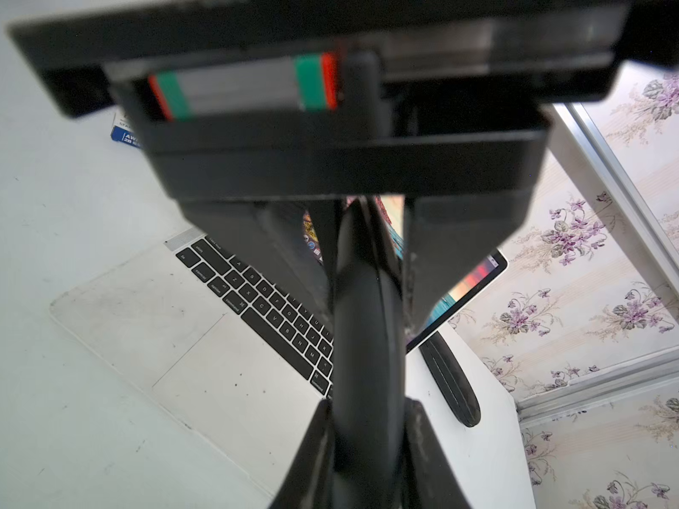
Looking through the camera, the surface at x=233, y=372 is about twenty-six centimetres away.
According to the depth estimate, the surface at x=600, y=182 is forty-six centimetres from the camera.
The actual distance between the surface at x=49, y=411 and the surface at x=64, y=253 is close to eleven centimetres.
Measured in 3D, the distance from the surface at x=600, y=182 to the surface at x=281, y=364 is fifty-eight centimetres.
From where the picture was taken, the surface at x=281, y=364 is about thirty centimetres away.
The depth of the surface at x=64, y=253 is twenty-four centimetres.
